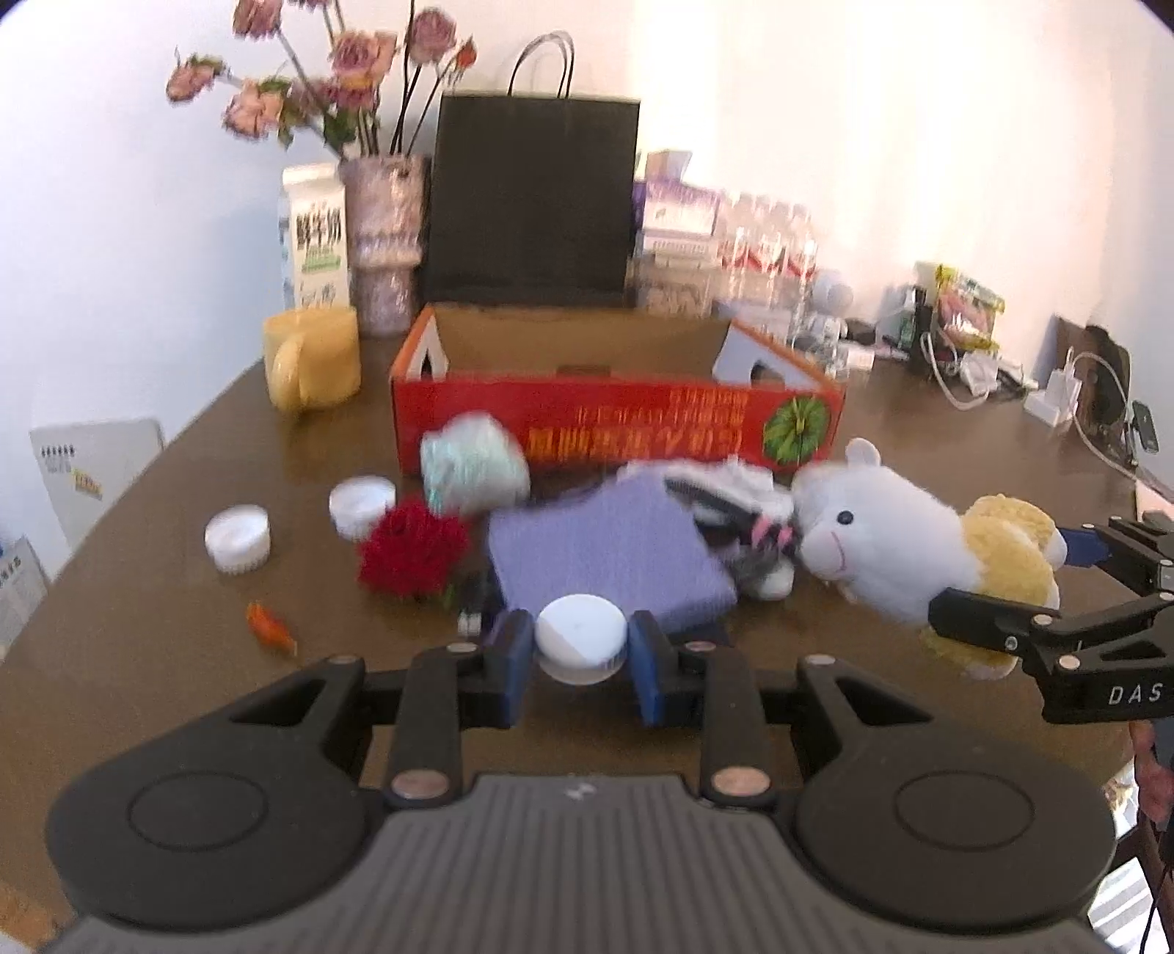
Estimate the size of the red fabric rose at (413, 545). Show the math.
Physical span: about 4.5 cm
Endpoints: (387, 591), (433, 514)
Span in pixels = sqrt((433 - 387)^2 + (591 - 514)^2) = 90 px
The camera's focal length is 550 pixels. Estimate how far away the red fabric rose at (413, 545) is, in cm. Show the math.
Depth = focal length * physical span / span in pixels = 550 * 4.5 / 90 = 27.5 cm
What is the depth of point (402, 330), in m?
0.691
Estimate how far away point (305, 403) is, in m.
0.454
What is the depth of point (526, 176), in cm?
60.1
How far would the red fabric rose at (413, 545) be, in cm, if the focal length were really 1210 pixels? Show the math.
Depth = focal length * physical span / span in pixels = 1210 * 4.5 / 90 = 60.5 cm
